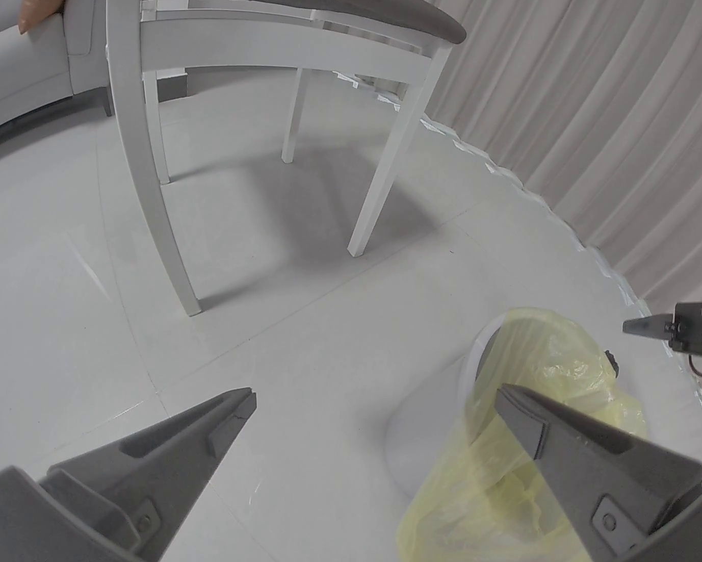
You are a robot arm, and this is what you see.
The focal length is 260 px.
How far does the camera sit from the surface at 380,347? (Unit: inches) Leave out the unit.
18.0

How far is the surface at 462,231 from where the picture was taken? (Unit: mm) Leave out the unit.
736

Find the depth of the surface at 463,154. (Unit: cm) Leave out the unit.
115.7

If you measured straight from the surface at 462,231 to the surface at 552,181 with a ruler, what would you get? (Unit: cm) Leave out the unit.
77.6

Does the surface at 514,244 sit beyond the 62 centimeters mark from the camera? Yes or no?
yes

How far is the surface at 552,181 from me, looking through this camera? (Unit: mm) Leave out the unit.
1016

